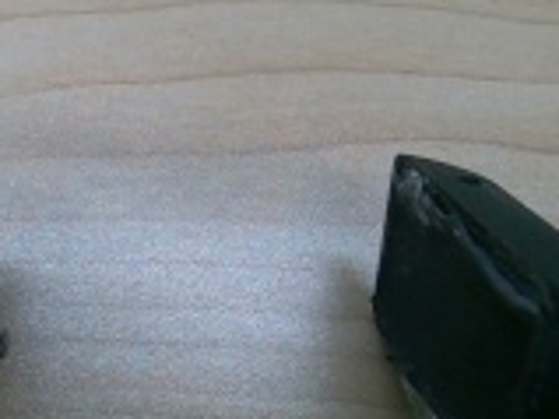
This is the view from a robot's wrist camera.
Q1. Estimate the camera's range to pixel (22, 114).
Options: 20 centimeters | 12 centimeters
A1. 12 centimeters

Q2. Pixel (96, 58) — depth?
Options: 25 centimeters | 50 centimeters | 13 centimeters
A2. 13 centimeters

Q3. Tell me the distance between the camera and pixel (335, 65).
Options: 3 centimeters | 13 centimeters | 6 centimeters
A3. 13 centimeters

Q4. Find the depth of pixel (61, 216).
Options: 33 centimeters | 19 centimeters | 11 centimeters
A4. 11 centimeters

Q5. Tell me the distance from the viewpoint to pixel (68, 44).
Options: 7 centimeters | 24 centimeters | 13 centimeters | 46 centimeters
A5. 13 centimeters

Q6. Please report the distance between the lens and pixel (19, 378).
Options: 7 centimeters | 10 centimeters
A6. 10 centimeters

Q7. Checking: how far is pixel (195, 315) from my camera right now?
Options: 11 centimeters | 19 centimeters
A7. 11 centimeters

Q8. Measure the straight-line distance from pixel (61, 216) to pixel (335, 65).
Options: 3 centimeters | 5 centimeters
A8. 5 centimeters

